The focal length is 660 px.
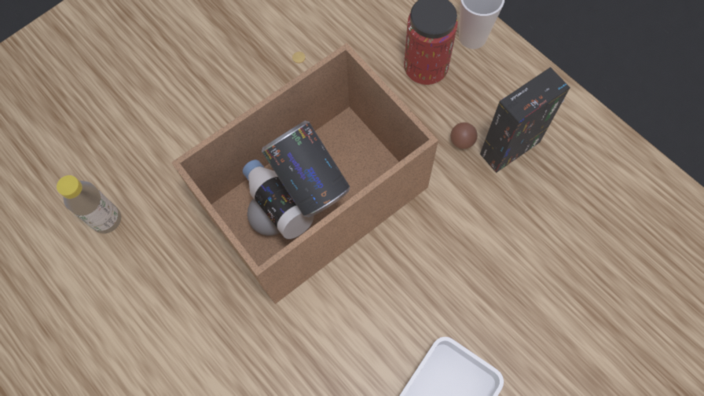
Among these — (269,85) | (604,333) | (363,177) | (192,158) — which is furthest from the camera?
(269,85)

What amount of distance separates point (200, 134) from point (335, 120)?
22.4cm

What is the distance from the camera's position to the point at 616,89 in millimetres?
1830

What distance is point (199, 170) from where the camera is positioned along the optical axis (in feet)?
3.048

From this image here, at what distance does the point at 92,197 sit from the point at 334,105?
391 millimetres

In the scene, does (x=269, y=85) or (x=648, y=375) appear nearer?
(x=648, y=375)

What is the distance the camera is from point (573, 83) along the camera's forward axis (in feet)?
3.613

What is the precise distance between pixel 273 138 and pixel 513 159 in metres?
0.380

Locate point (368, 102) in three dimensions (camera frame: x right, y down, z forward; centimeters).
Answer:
(2.6, -14.5, 99.6)

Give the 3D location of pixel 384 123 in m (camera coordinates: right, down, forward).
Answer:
(0.050, -0.113, 0.997)

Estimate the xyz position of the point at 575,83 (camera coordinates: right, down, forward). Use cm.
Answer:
(37.6, -19.2, 110.1)

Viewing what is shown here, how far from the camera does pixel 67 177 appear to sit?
0.907m

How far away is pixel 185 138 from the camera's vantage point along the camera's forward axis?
1.083 metres

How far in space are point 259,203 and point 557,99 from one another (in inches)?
17.36

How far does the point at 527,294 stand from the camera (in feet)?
3.199

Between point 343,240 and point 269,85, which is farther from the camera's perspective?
point 269,85

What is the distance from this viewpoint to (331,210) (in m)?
1.028

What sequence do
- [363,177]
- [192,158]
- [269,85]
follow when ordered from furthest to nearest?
[269,85]
[363,177]
[192,158]

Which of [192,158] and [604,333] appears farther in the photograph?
[604,333]

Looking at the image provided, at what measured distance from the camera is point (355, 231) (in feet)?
3.149

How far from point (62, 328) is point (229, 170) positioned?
0.340 meters

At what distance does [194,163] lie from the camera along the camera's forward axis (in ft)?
2.971

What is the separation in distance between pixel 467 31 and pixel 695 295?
53.9 centimetres
